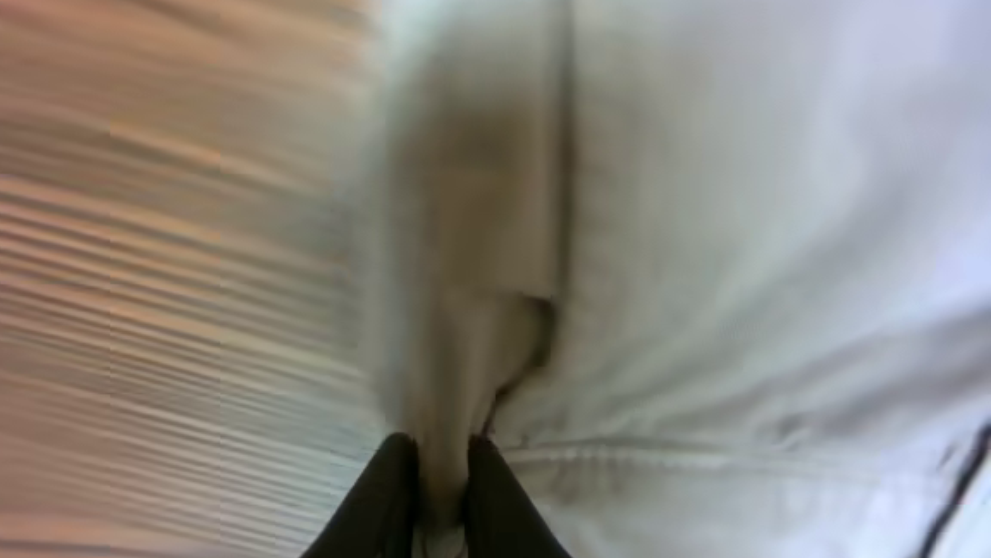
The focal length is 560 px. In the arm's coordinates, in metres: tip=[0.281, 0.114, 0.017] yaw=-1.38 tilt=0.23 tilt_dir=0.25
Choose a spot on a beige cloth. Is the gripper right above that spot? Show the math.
Beige cloth: at (775, 238)
Going straight down, the gripper lands at: (436, 404)
Gap right in the picture ≈ 0.068 m
Gap up in the picture ≈ 0.036 m
Picture right, in the arm's axes = (cos(yaw), sin(yaw)) = (cos(-1.38), sin(-1.38)) = (0.190, -0.982)
Picture up, in the arm's axes = (-sin(yaw), cos(yaw)) = (0.982, 0.190)
Move = gap right * picture right + gap up * picture up = 0.068 * (0.190, -0.982) + 0.036 * (0.982, 0.190) = (0.048, -0.060) m
Goal = tip + move = (0.281, 0.114) + (0.048, -0.060) = (0.329, 0.054) m
Distance to move = sqrt(0.048^2 + (-0.060)^2) = 0.077 m
Lined up (within 0.02 m)? 0.077 >= 0.02, so no
